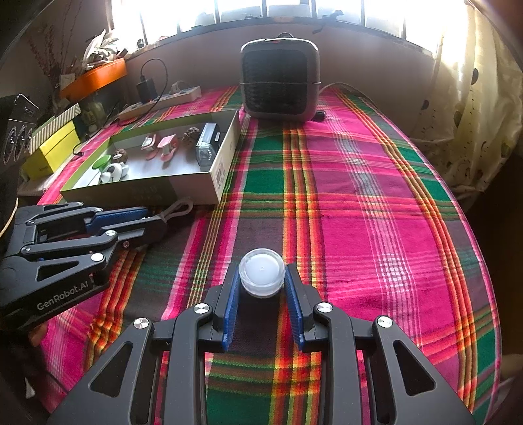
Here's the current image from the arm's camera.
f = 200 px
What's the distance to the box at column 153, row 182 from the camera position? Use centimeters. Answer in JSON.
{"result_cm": 15.8}
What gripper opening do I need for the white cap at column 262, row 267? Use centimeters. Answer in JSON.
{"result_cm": 2.6}
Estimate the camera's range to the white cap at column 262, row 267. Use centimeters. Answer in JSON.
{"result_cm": 11.5}
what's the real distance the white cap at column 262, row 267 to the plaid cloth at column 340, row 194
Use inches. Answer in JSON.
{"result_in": 4.3}
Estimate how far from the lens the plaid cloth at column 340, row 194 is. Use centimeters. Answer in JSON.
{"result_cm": 17.5}
